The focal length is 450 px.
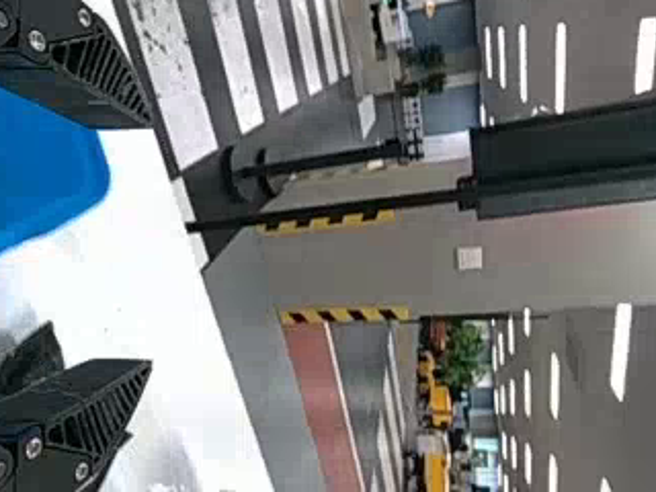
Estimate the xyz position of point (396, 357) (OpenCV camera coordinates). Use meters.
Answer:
(1.214, 1.997, 7.983)

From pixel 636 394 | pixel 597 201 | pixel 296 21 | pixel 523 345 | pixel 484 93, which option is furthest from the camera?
pixel 484 93

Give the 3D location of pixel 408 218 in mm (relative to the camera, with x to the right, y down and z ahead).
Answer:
(424, -147, 2365)

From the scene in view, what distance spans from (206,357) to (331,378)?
11.260 ft

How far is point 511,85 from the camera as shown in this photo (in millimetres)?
8564

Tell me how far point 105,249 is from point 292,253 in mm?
2187

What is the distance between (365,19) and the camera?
6.902 m

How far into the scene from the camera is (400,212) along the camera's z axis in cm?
236.0

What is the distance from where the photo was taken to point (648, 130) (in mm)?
1389

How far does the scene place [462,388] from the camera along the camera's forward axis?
37.432 feet

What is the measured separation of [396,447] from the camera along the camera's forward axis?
7158 mm

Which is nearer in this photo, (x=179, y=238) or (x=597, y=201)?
(x=179, y=238)

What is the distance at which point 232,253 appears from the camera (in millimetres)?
2270

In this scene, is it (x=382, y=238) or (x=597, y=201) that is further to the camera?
(x=382, y=238)

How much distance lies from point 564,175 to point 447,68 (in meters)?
12.206

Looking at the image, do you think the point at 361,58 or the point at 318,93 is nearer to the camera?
the point at 318,93

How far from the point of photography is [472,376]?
11310 mm

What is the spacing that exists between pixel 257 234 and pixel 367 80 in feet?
16.836

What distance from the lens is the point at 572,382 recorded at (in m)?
6.143

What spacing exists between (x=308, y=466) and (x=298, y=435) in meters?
0.323

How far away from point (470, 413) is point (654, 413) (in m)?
8.544

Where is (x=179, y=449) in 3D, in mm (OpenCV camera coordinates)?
(-163, 224, 478)

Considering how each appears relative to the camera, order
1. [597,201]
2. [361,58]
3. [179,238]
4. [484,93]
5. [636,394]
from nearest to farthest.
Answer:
[179,238]
[597,201]
[636,394]
[361,58]
[484,93]
